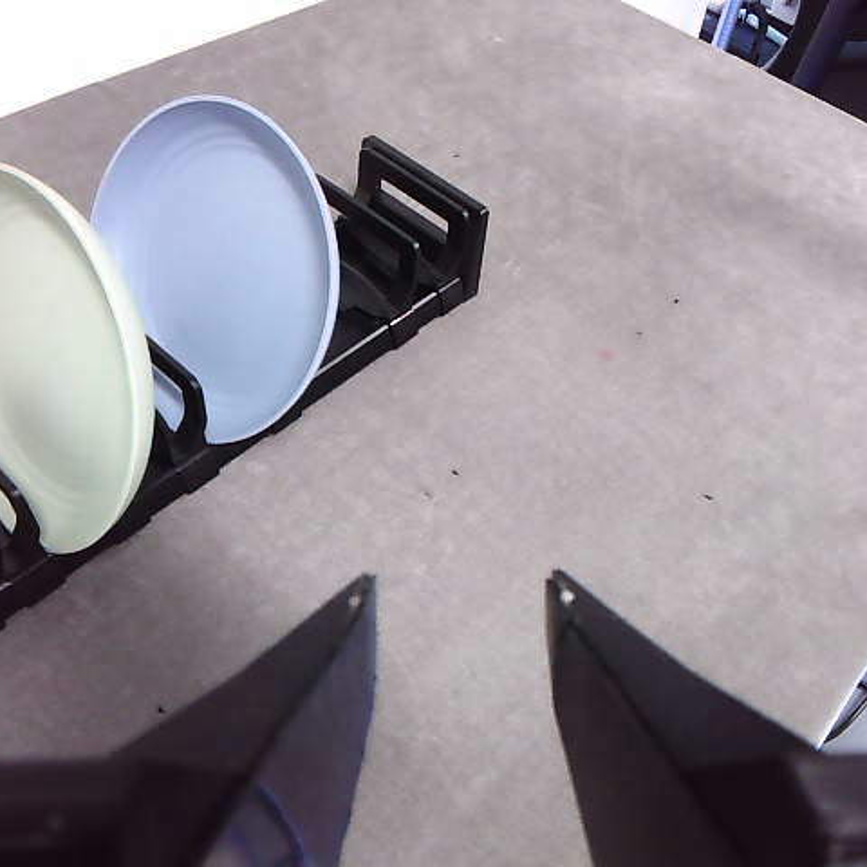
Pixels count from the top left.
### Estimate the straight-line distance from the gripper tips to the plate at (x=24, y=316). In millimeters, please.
398 mm

